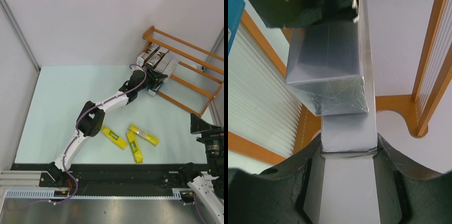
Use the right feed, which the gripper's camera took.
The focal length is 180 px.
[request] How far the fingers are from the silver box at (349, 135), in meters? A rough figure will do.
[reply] Around 0.03 m
